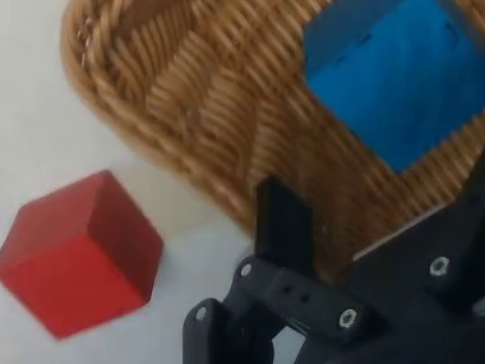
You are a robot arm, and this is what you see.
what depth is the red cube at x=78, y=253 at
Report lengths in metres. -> ~0.325 m.
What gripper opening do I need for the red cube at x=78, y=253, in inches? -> ~2.6 in.
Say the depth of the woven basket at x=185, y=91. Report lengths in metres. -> ~0.293 m.
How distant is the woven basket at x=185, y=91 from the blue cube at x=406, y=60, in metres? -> ~0.088 m.
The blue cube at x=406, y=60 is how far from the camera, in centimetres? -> ~25.2 cm.
